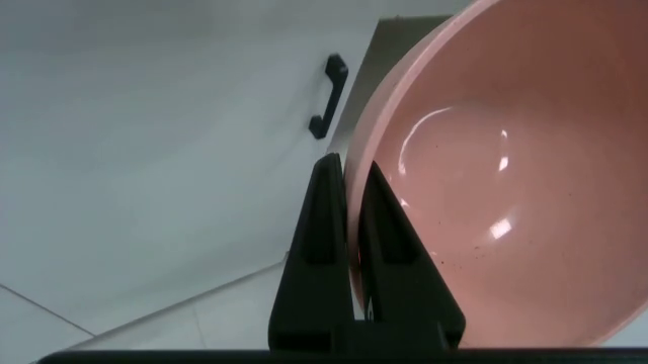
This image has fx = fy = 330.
Q1. Hey, which is nearer the camera, the spot at pixel [215, 248] or the spot at pixel [412, 126]?
A1. spot at pixel [412, 126]

Q2. If you measured straight from the spot at pixel [274, 84] to the spot at pixel [42, 73] with a ruler, what would you get in inches? Leave out the unit.
A2. 6.8

Q3. how about the spot at pixel [274, 84], is it farther than 20 inches from the camera
Write 1 for yes and 0 for no.
A3. 0

